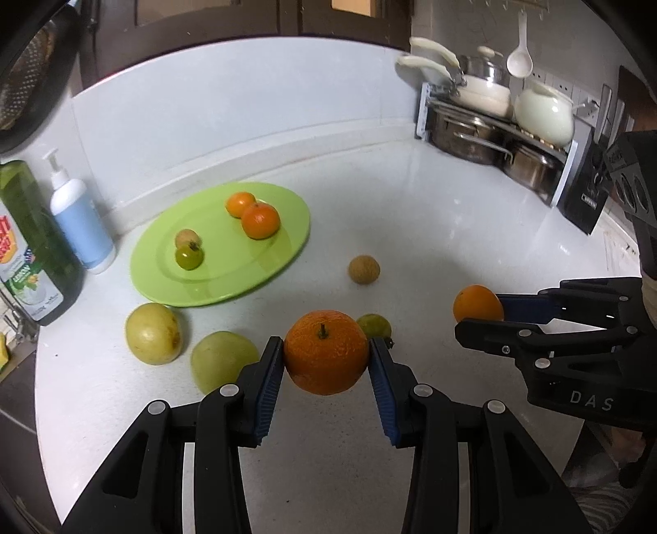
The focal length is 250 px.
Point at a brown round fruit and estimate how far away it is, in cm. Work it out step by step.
Position in the image: (364, 269)
Edge pixels: (352, 281), (375, 259)
Size in the image = sqrt((375 - 352)**2 + (281 - 259)**2) = 32 px
Physical size ~ 2.8 cm
Distance = focal length * physical size / size in the image = 250 * 2.8 / 32 = 21.9 cm
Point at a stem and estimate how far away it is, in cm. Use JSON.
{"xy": [324, 332], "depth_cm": 10.3}
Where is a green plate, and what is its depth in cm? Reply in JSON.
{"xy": [288, 214], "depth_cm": 28.5}
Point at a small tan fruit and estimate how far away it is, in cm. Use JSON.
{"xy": [187, 236], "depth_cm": 24.3}
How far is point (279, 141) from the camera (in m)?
0.395
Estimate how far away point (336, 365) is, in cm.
9.9
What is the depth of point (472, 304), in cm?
13.4
